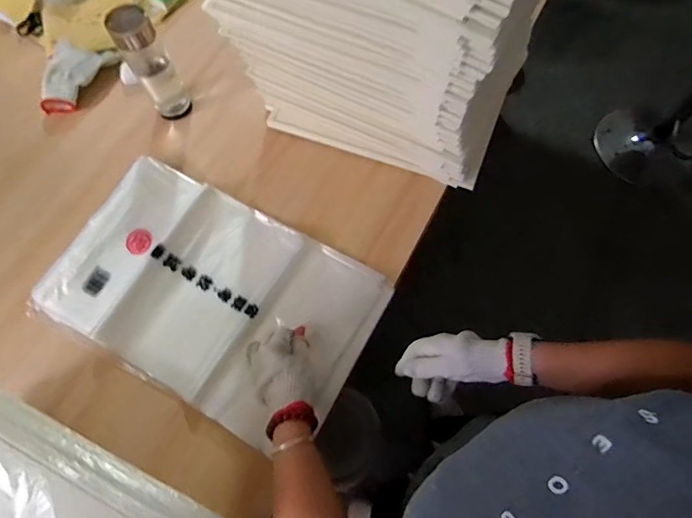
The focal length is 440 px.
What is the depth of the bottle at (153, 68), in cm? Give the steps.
Edges: (118, 6), (176, 119)
Real size ≈ 21.0 cm
Apparent size = √((176 − 118)² + (119 − 6)²) = 127 px
Depth = focal length × real size ÷ apparent size = 440 × 21.0 ÷ 127 = 72.8 cm
